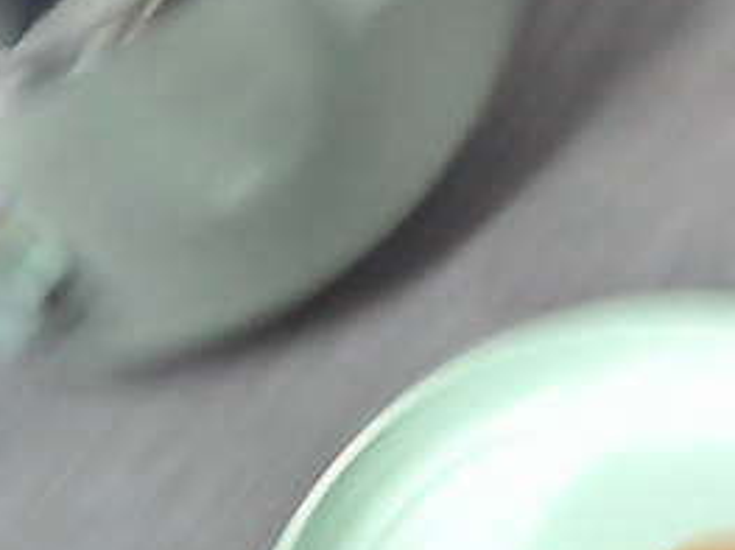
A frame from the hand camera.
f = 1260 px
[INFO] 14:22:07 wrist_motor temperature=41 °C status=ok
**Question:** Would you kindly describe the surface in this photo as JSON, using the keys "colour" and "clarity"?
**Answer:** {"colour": "grey", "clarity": "blurry"}

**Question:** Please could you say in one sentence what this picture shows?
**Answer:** A blurry close-up shows parts of two rounded, plate-like items, a dull grey-green one at the upper left and a bright pale green one at the lower right, on a grey surface.

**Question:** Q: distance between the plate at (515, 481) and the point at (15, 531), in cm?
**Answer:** 14.7

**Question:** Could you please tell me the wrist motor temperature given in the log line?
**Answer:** 41 °C

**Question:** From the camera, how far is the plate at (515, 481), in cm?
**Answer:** 32.0

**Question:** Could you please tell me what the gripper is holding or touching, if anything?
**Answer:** Can't tell; no gripper is clearly visible

